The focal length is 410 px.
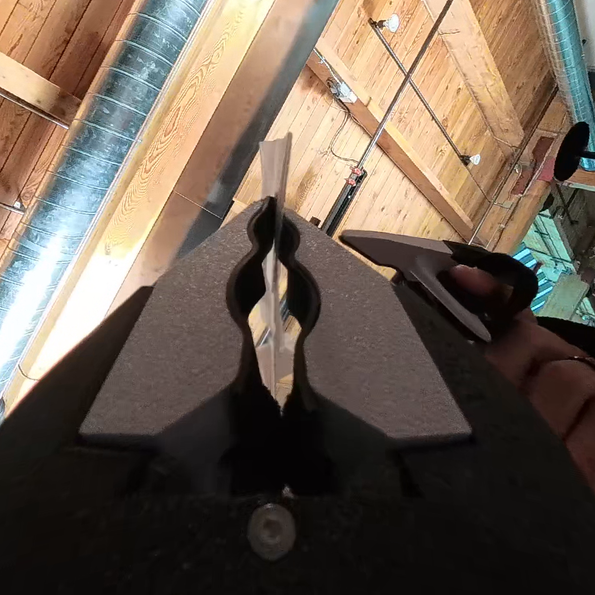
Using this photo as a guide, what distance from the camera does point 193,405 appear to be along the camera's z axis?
71 mm

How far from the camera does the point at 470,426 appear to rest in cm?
7.0

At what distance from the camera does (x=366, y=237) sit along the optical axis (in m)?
0.187

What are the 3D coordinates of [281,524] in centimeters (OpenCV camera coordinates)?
(-0.2, 2.8, 5.6)

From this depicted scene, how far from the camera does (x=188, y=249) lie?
2093mm

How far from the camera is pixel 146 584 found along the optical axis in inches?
1.92

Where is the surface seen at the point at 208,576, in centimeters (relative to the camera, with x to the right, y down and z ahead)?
(-1.0, 3.1, 5.0)

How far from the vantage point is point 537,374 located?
203 mm

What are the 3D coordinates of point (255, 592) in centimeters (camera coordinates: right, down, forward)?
(-0.5, 3.2, 4.9)

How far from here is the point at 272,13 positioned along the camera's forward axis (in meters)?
1.975

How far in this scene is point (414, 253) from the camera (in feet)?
0.654

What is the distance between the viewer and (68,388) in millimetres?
72
